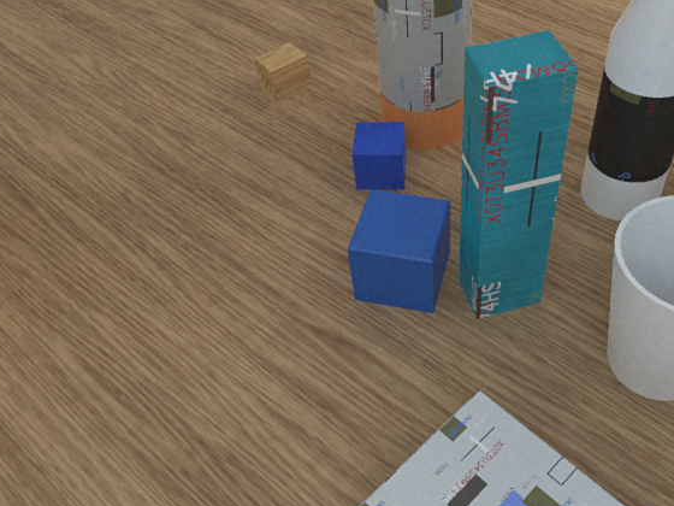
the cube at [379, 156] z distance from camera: 55.8 centimeters
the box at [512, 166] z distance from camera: 39.1 centimeters
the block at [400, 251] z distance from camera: 46.6 centimeters
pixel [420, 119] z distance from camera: 58.9 centimeters
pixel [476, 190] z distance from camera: 41.4 centimeters
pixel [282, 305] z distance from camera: 52.0 centimeters
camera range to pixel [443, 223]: 47.9 centimeters
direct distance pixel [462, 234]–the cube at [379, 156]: 11.8 centimeters
